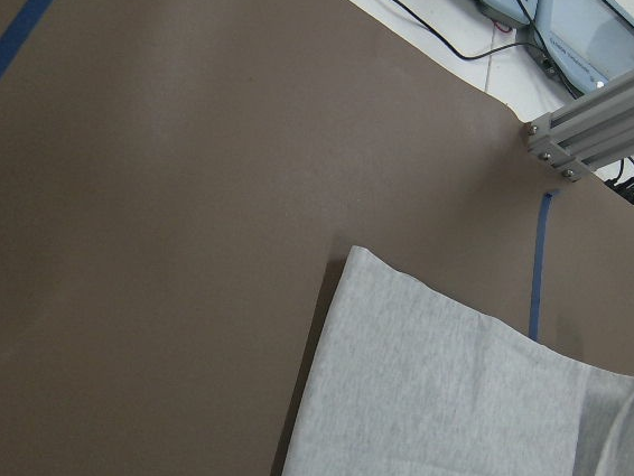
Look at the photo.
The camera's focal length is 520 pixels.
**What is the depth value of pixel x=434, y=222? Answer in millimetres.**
Around 390 mm.

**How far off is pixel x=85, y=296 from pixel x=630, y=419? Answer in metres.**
Around 0.439 m.

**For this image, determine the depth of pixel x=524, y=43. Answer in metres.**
Around 0.701 m.

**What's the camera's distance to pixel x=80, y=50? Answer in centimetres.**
Around 29.1 cm.

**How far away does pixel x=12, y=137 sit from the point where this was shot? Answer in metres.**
Around 0.261 m.

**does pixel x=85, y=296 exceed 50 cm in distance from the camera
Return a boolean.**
False

